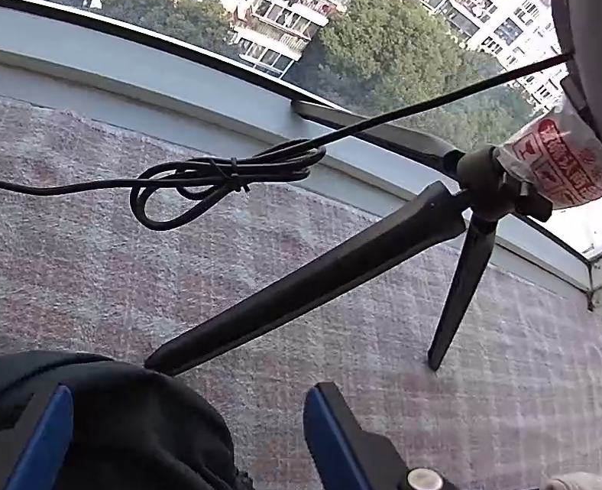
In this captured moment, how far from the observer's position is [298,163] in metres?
0.214

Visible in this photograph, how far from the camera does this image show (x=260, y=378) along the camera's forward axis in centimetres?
25.0

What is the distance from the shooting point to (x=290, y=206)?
1.064 ft

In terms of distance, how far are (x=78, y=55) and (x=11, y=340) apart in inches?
7.74

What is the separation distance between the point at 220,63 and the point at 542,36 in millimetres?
272

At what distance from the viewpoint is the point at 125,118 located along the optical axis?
28.4cm

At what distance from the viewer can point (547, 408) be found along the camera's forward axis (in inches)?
15.70

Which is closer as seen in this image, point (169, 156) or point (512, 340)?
point (169, 156)

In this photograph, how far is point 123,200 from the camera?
25.6cm

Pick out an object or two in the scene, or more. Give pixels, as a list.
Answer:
- tripod [476,232]

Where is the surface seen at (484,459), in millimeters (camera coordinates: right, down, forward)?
(152, 160, 320)

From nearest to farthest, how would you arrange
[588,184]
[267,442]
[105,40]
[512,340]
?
1. [588,184]
2. [267,442]
3. [105,40]
4. [512,340]

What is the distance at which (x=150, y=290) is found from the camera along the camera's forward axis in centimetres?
23.9

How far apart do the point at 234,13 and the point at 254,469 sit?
0.296 metres

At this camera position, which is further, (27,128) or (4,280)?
(27,128)

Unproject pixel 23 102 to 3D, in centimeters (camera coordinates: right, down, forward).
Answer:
(-16.9, -9.3, 24.8)

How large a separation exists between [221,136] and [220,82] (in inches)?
1.75

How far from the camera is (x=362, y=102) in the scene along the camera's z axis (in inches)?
15.50
